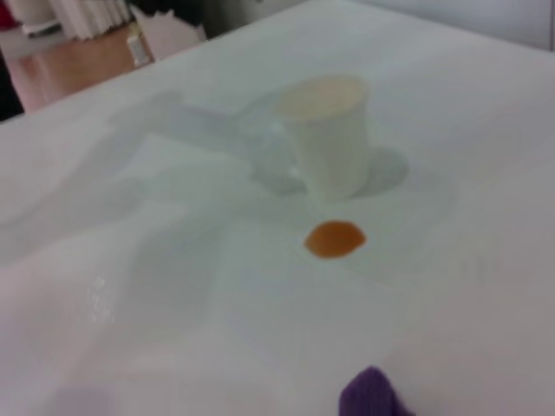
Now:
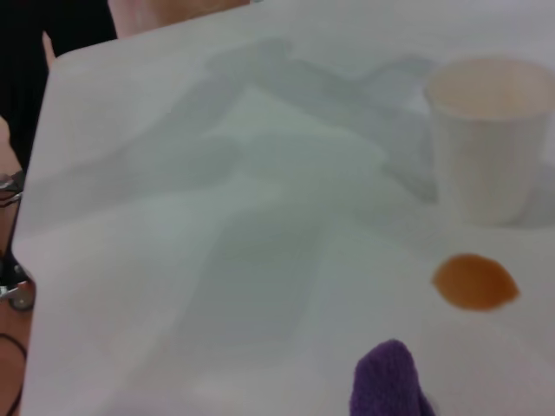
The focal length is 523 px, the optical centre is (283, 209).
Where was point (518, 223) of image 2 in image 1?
[363, 191]
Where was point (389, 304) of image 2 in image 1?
[273, 269]
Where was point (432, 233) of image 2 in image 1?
[302, 213]
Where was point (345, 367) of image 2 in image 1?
[243, 319]
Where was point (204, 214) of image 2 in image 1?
[118, 239]
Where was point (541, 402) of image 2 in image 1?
[385, 306]
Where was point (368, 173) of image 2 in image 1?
[251, 180]
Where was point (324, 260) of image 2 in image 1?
[221, 250]
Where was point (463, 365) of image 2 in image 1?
[329, 296]
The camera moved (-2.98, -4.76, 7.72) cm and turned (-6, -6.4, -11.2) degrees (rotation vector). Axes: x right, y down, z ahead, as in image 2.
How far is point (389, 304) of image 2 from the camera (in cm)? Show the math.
In image 1: (273, 269)
Lens distortion: small
Without the rotation = (273, 269) rotated by (6, 6.4, 11.2) degrees = (325, 217)
Parallax in y = 217 − 304 = -87 px
Pixels from centre = 217 − 209 = 8 px
Depth = (focal length × move down − pixels from centre × move ahead) ÷ parallax = (523 × (-4.76) − 8 × 7.72) ÷ (-87) = (-2489.48 − 61.76) ÷ (-87) = -2551.24 ÷ (-87) = 29.3 cm
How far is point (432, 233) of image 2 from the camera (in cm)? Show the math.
In image 1: (302, 213)
Lens distortion: small
Without the rotation = (302, 213) rotated by (6, 6.4, 11.2) degrees = (365, 168)
Parallax in x = 365 − 432 = -67 px
Pixels from centre = 365 − 283 = 82 px
Depth = (focal length × move right − pixels from centre × move ahead) ÷ parallax = (523 × (-2.98) − 82 × 7.72) ÷ (-67) = (-1558.54 − 633.04) ÷ (-67) = -2191.58 ÷ (-67) = 32.7 cm
